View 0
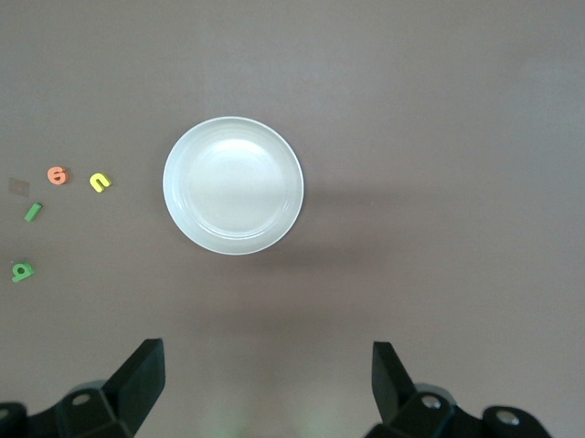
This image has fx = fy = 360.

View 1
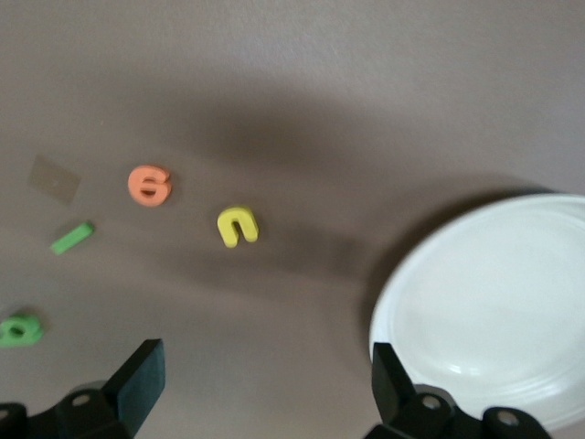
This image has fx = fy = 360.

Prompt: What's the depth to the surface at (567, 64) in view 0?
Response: 19.3 inches.

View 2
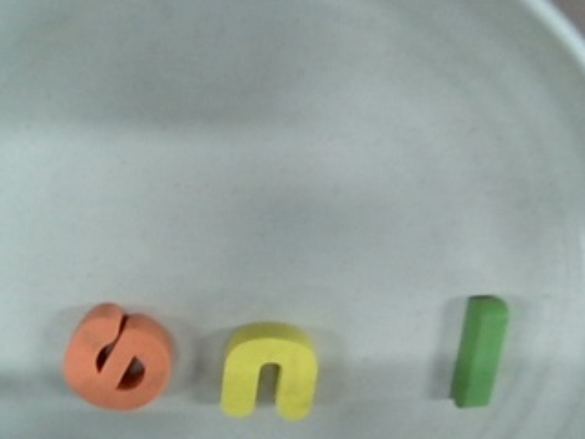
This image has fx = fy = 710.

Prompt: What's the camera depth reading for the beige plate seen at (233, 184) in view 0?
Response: 20.5 inches.

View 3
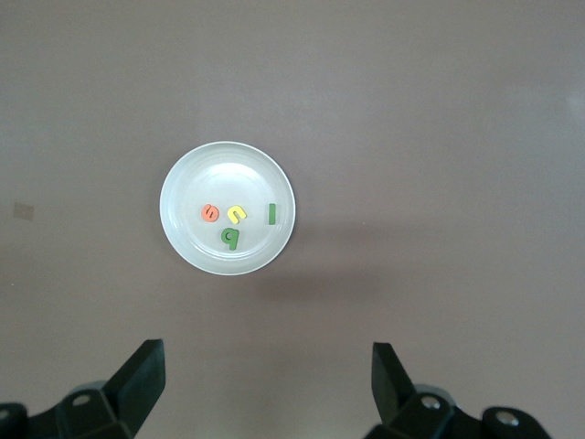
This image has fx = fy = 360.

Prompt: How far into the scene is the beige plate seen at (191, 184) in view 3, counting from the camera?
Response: 21.0 inches.

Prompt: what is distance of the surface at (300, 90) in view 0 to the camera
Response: 19.5 inches.

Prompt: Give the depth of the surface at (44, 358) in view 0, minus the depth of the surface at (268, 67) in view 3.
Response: 3.1 inches.

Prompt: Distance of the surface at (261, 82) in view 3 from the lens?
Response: 20.2 inches.

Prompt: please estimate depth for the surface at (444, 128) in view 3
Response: 20.6 inches.

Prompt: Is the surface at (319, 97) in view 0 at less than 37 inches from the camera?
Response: Yes.

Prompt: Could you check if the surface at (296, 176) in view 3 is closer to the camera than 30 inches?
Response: Yes.

